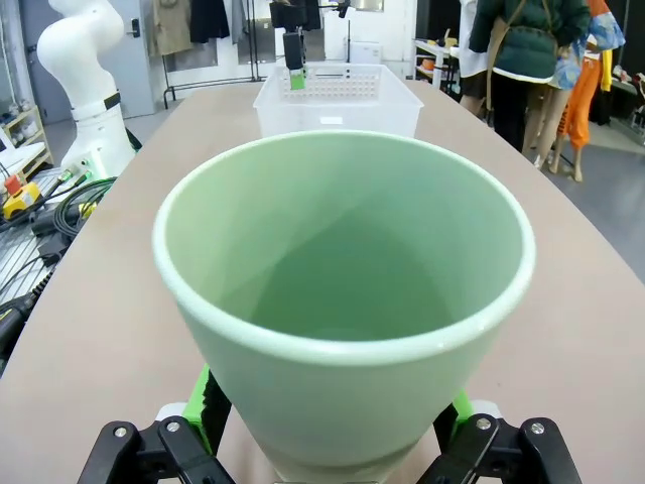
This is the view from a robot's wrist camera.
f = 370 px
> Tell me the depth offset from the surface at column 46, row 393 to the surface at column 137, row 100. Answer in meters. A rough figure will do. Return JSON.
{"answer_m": 3.0}
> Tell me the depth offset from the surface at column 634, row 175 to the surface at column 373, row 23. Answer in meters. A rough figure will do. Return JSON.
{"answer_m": 0.9}
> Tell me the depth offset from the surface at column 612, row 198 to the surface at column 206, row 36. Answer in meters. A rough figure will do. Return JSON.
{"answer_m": 1.1}
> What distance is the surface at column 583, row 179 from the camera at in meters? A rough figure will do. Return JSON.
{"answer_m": 2.3}
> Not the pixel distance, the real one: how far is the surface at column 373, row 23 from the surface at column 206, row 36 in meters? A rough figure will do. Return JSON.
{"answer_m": 1.8}
